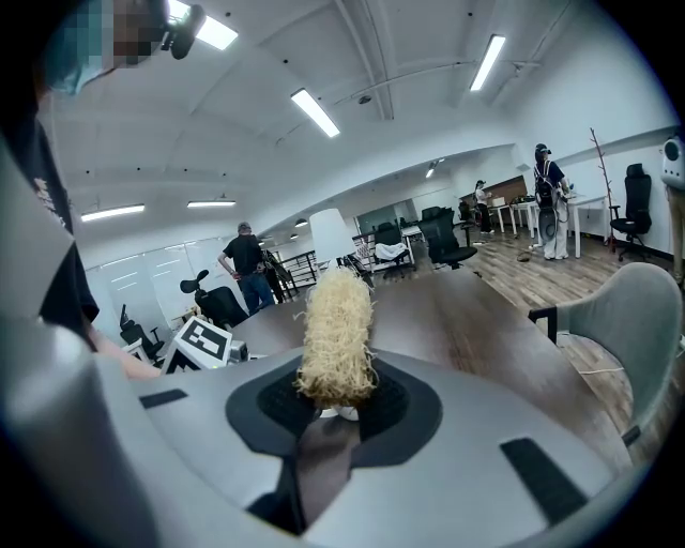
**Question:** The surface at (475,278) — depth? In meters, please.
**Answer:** 0.483 m.

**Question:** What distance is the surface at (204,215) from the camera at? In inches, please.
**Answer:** 157.3 in.

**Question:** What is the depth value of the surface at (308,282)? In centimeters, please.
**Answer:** 512.3 cm.

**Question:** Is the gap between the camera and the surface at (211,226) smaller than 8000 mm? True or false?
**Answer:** True.

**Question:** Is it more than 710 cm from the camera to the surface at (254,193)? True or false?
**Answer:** False.

